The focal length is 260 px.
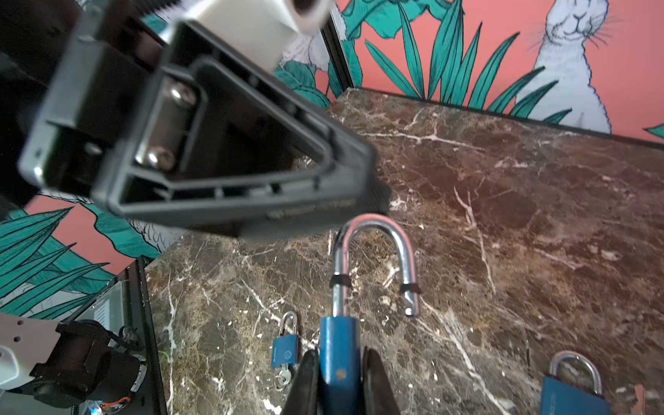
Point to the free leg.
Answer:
[411,305]

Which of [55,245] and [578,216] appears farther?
[55,245]

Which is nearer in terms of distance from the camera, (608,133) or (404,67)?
(608,133)

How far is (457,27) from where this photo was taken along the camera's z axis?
470 millimetres

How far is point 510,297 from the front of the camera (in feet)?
0.965

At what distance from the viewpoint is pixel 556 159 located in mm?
376

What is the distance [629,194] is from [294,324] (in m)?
0.462

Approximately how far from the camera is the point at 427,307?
1.060 ft

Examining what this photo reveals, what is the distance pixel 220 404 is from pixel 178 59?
414 millimetres

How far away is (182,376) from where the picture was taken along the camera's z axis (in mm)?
404

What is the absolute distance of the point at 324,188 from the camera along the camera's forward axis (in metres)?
0.079

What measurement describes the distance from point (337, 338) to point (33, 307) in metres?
0.848

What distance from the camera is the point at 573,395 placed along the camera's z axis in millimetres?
218

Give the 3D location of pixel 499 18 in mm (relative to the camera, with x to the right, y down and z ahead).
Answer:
(267, -281, 415)

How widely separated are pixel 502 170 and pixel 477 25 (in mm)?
239

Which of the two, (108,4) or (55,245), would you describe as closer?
(108,4)

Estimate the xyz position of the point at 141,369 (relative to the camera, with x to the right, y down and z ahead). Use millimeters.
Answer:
(-311, 249, 422)

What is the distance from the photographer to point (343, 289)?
9.0 centimetres
